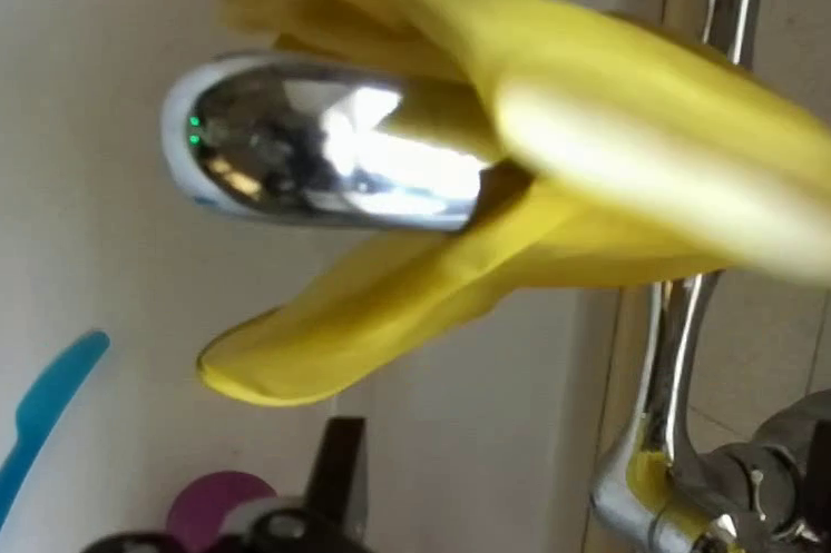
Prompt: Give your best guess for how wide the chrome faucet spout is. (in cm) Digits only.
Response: 2.7

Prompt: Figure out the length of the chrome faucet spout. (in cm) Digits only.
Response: 5.6

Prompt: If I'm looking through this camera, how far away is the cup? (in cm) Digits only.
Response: 51.1

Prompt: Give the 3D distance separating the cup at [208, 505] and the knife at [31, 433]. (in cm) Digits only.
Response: 11.4

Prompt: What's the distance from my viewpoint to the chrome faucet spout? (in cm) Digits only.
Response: 13.6

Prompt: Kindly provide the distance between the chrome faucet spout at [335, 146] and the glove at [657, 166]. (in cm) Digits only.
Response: 5.3

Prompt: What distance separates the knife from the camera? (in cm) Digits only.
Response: 49.5

